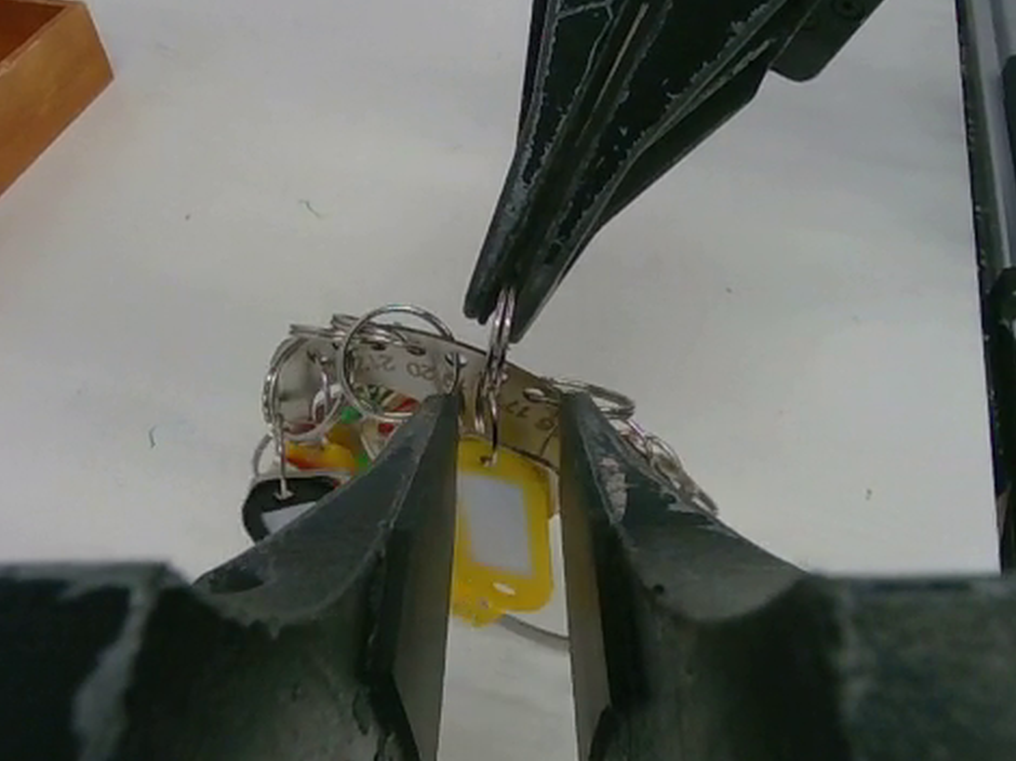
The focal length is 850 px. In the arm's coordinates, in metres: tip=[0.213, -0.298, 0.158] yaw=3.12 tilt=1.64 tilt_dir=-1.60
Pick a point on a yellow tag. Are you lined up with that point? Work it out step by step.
Yellow tag: pixel (502, 571)
Where the gripper would land if it went straight down: (507, 430)
Gap right in the picture: about -0.003 m
Gap up in the picture: about -0.014 m
Picture right, in the arm's axes = (cos(yaw), sin(yaw)) = (cos(3.12), sin(3.12)) = (-1.000, 0.022)
Picture up, in the arm's axes = (-sin(yaw), cos(yaw)) = (-0.022, -1.000)
Move = gap right * picture right + gap up * picture up = -0.003 * (-1.000, 0.022) + (-0.014) * (-0.022, -1.000) = (0.003, 0.014) m
Target = tip + move = (0.213, -0.298) + (0.003, 0.014) = (0.216, -0.284) m
Length of the move = sqrt(0.003^2 + 0.014^2) = 0.014 m
Lined up (within 0.02 m)? 0.014 < 0.02, so yes
